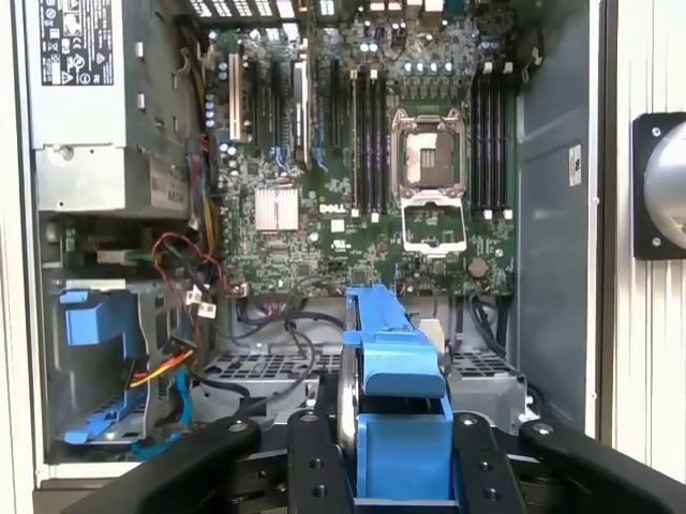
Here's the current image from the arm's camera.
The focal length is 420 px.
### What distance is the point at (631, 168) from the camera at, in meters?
0.458 m

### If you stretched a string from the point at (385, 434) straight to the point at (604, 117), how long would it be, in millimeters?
299 mm

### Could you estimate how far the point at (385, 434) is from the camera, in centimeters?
9.2 cm

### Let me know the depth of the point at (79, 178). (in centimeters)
29.4 cm

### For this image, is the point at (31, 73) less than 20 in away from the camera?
Yep

